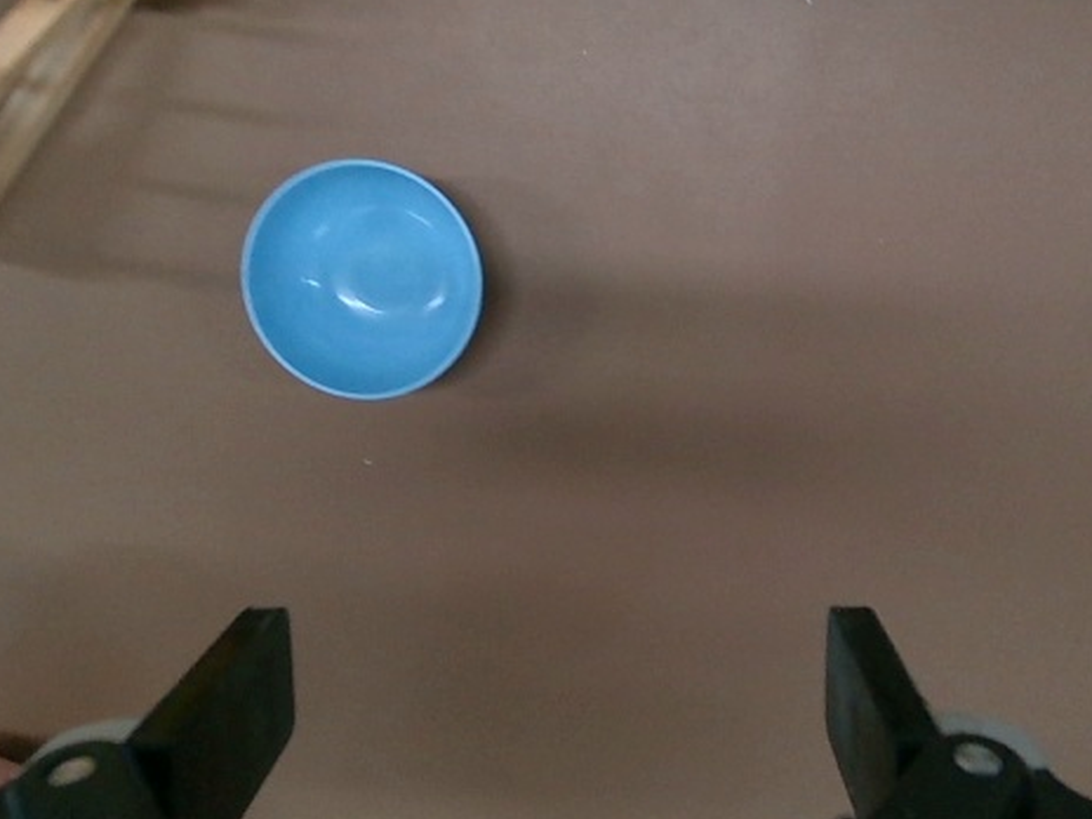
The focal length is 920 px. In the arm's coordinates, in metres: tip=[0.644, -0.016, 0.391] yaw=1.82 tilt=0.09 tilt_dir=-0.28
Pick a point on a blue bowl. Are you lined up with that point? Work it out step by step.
Blue bowl: pixel (358, 262)
Spot straight below the gripper: (633, 277)
Error right in the picture ≈ -0.162 m
Error up in the picture ≈ 0.013 m
Picture right, in the arm's axes = (cos(yaw), sin(yaw)) = (cos(1.82), sin(1.82)) = (-0.247, 0.969)
Picture up, in the arm's axes = (-sin(yaw), cos(yaw)) = (-0.969, -0.247)
Move = error right × picture right + error up × picture up = -0.162 × (-0.247, 0.969) + 0.013 × (-0.969, -0.247) = (0.027, -0.160) m
New position = tip + move = (0.644, -0.016) + (0.027, -0.160) = (0.671, -0.176) m
Distance to move = √(0.027² + (-0.160)²) = 0.162 m
Lined up (within 0.02 m)? 0.162 ≥ 0.02, so no
